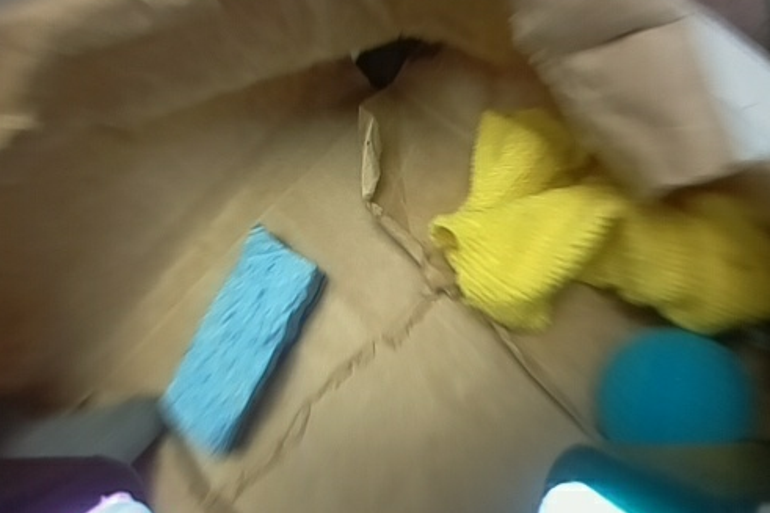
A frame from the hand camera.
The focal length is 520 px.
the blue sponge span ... 0.066 m.
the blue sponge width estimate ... 0.029 m.
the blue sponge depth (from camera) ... 0.163 m.
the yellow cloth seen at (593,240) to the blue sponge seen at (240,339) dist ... 0.106 m.
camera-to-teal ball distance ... 0.133 m.
